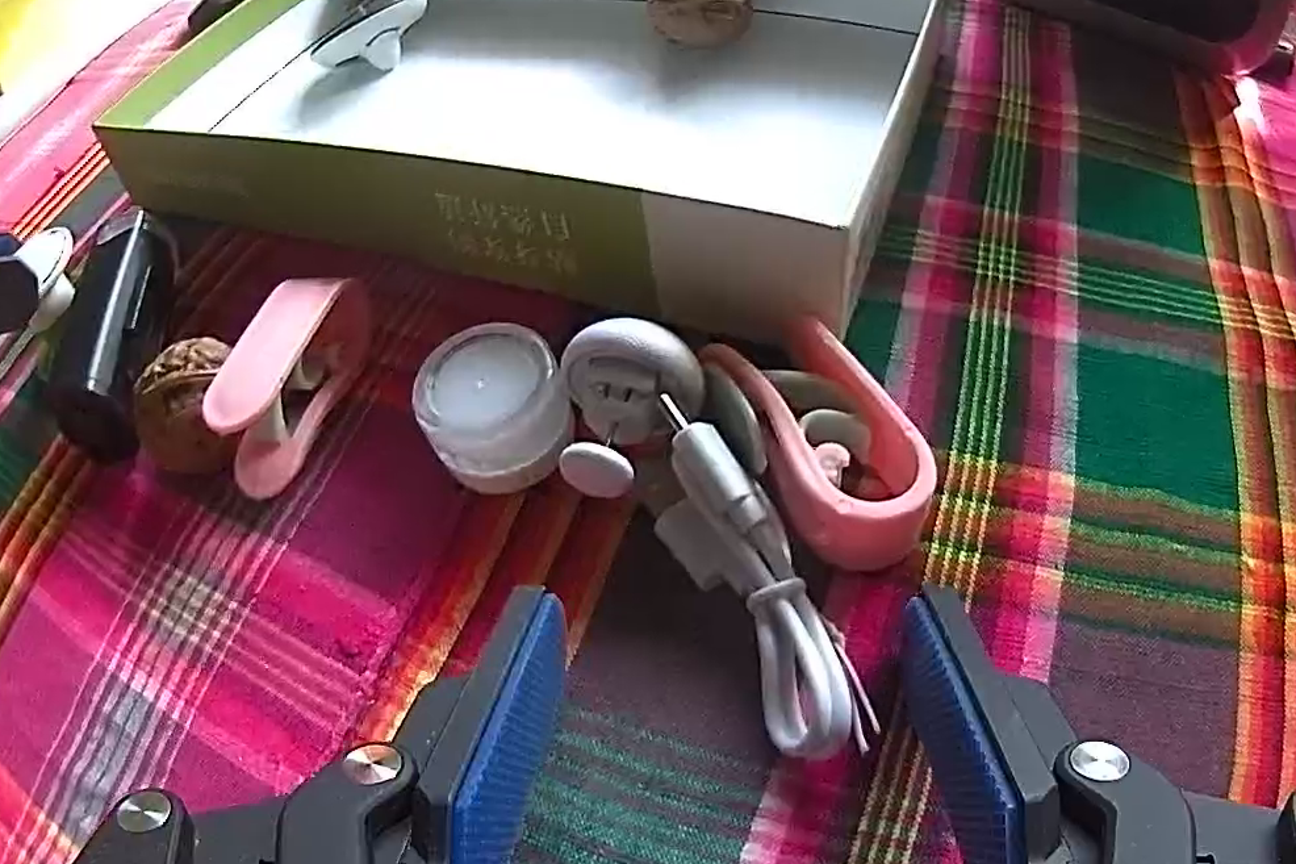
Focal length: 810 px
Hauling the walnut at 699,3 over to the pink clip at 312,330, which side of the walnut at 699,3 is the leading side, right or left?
left

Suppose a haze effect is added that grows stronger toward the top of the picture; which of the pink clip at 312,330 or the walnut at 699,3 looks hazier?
the walnut

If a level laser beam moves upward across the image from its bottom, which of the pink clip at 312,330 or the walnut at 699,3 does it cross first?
the pink clip

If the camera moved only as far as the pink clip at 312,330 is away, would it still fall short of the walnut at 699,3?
yes

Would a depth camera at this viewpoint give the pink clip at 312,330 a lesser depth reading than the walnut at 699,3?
yes

